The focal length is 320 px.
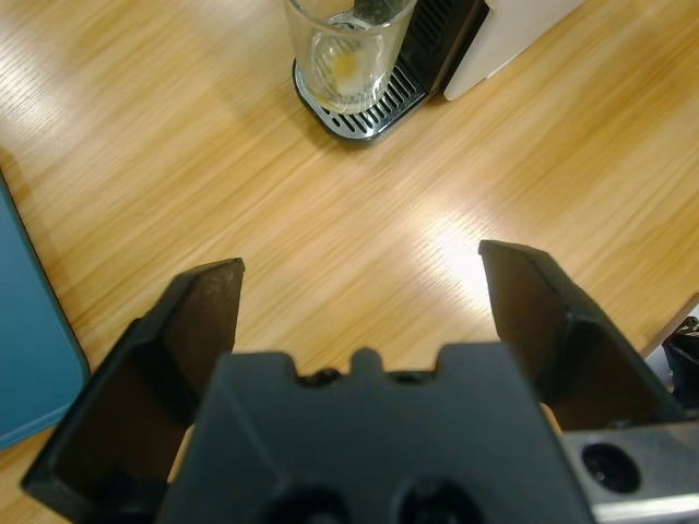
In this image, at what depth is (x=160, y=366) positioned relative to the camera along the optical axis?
7.7 cm

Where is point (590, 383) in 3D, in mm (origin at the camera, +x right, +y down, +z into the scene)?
(55, 24, 75)

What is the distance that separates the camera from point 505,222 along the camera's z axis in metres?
0.272

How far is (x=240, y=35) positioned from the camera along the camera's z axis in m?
0.253

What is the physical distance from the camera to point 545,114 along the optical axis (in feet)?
0.902

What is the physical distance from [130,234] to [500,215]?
295 mm

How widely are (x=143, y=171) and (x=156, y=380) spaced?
23.2cm

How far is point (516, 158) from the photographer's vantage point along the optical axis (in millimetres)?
273

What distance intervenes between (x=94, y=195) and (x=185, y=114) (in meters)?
0.093

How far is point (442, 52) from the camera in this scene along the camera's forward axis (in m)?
0.201

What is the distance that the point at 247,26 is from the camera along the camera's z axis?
0.254 metres

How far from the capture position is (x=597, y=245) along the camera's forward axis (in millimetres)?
278

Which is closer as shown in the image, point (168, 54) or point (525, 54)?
point (168, 54)

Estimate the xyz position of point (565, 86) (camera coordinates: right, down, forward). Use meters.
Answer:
(0.180, -0.169, 0.276)

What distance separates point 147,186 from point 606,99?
0.390 metres

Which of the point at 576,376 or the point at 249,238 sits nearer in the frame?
the point at 576,376
